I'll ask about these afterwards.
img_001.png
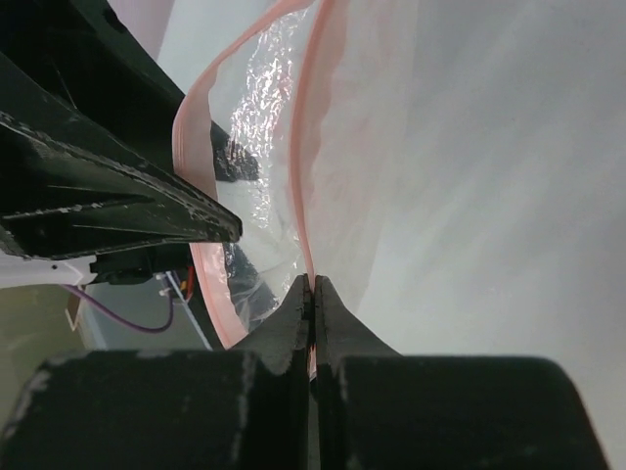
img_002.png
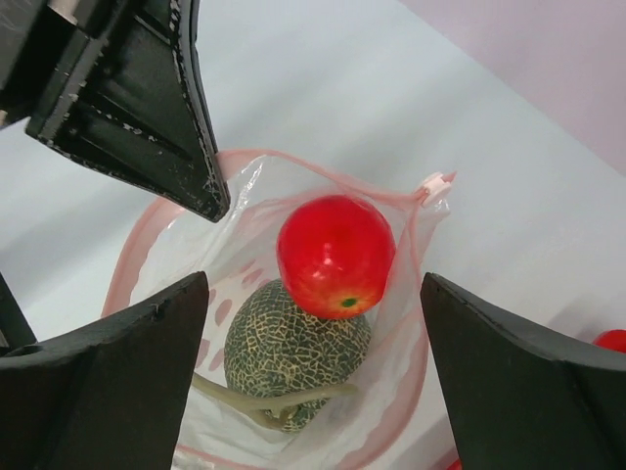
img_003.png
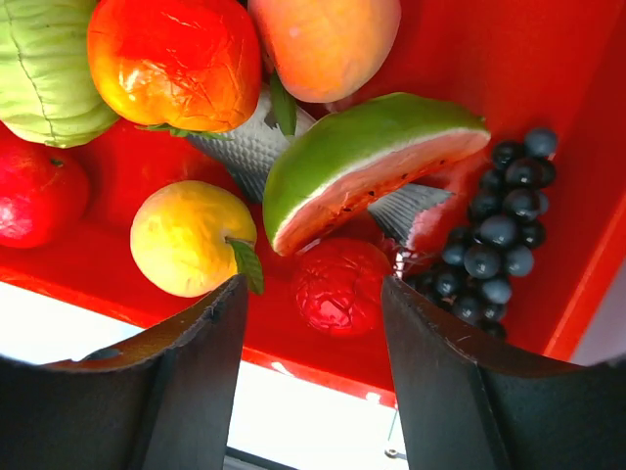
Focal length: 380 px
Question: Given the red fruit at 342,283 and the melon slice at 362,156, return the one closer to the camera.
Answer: the melon slice

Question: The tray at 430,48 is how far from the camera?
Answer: approx. 8.8 inches

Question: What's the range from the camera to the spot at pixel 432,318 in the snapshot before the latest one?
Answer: approx. 5.3 inches

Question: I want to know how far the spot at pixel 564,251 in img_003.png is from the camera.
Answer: approx. 7.8 inches

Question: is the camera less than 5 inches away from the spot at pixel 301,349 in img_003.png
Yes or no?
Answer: no

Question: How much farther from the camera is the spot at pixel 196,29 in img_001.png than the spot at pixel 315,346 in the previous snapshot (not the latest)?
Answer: 11.5 inches

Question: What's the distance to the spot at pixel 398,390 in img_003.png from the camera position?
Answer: approx. 4.6 inches

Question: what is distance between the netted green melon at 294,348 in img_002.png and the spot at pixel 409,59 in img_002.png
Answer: approx. 19.1 inches

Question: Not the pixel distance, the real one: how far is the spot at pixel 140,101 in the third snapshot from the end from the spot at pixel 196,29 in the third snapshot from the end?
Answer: approx. 18.0 inches

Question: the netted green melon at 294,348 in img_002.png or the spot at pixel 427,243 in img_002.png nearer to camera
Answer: the netted green melon at 294,348 in img_002.png

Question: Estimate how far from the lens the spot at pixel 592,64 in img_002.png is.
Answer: approx. 17.3 inches

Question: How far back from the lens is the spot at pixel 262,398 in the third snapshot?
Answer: approx. 14.0 inches

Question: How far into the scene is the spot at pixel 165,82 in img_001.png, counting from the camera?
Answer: approx. 6.2 inches

